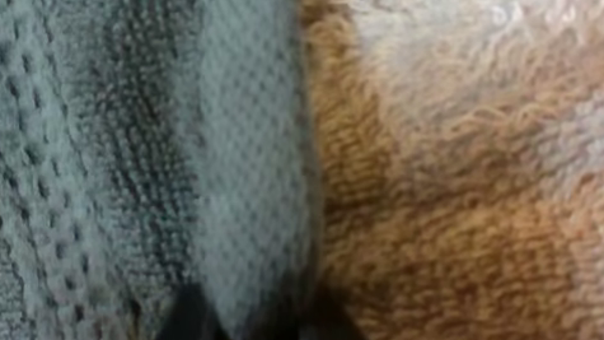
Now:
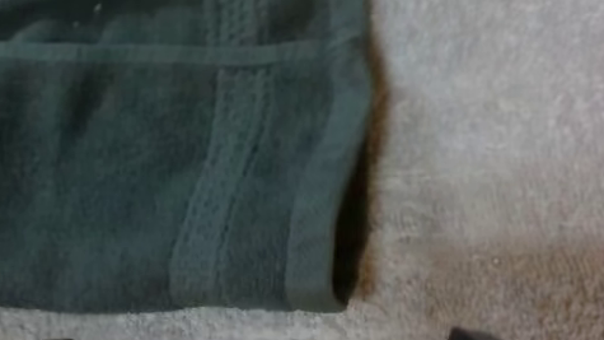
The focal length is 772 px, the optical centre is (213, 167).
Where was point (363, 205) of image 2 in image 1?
out of view
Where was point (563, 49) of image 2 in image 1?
out of view
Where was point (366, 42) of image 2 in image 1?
out of view
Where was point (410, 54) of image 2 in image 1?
out of view
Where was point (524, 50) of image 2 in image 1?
out of view
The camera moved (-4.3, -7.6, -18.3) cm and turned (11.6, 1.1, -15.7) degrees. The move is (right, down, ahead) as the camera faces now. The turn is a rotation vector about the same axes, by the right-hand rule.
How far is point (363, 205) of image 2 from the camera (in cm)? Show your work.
In image 1: out of view, so can't triangulate
Estimated depth ≈ 30.4 cm
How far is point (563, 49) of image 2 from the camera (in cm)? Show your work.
In image 1: out of view, so can't triangulate
Estimated depth ≈ 28.4 cm
